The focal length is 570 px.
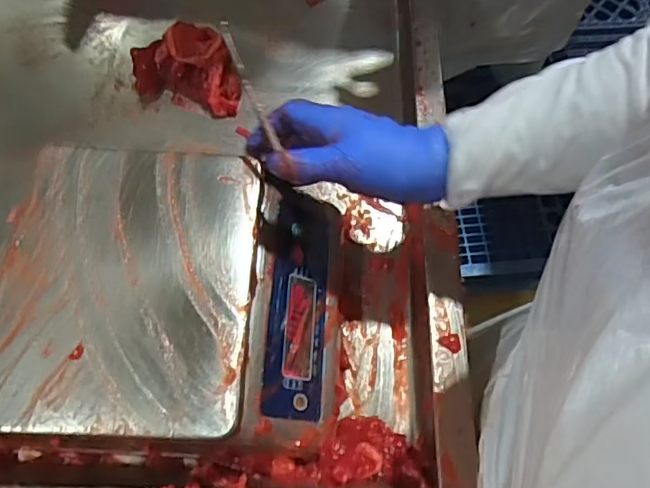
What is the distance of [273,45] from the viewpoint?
67.1 centimetres

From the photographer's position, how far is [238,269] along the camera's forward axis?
44.0 cm

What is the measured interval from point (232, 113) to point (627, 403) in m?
0.52

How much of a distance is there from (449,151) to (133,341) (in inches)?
10.73

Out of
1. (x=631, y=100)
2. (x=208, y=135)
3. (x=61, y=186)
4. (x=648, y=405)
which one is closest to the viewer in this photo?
(x=648, y=405)

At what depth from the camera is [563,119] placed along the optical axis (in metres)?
0.39

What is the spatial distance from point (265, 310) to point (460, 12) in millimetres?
660

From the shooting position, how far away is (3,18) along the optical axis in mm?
674

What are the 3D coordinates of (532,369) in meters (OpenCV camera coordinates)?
(0.107, 0.065, 0.291)

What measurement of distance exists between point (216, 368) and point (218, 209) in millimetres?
128

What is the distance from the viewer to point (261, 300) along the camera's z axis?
0.46 m

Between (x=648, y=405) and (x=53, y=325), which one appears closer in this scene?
(x=648, y=405)

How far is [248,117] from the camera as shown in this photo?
2.061 ft

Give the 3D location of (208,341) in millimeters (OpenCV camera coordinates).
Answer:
(-85, 71, 419)

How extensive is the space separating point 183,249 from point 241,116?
234 millimetres

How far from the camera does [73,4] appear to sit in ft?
2.29

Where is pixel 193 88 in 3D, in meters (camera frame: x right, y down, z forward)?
(-0.147, -0.174, 0.634)

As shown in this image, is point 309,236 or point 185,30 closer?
point 309,236

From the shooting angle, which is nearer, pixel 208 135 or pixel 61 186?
pixel 61 186

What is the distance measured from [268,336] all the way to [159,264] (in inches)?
4.07

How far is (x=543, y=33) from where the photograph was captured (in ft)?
3.32

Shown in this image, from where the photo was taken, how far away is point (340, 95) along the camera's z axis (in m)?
0.66

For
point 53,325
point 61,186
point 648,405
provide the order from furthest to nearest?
point 61,186 → point 53,325 → point 648,405
